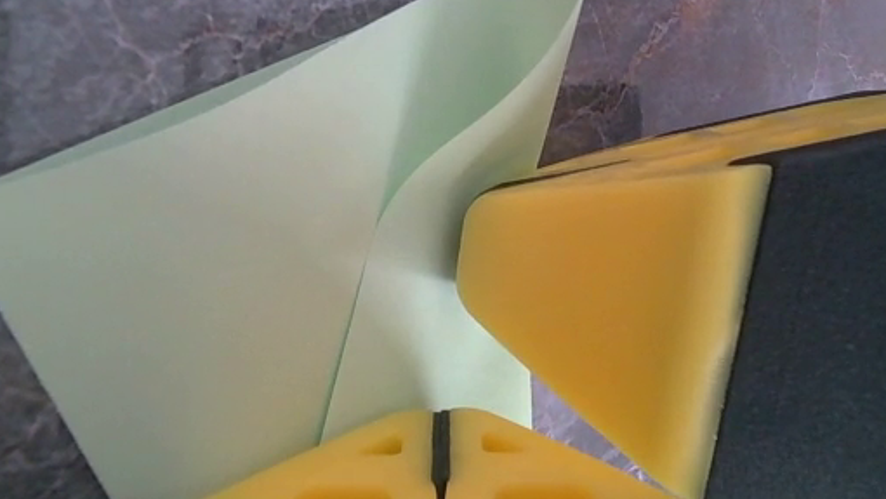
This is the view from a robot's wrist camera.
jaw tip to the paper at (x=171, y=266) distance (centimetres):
4.5
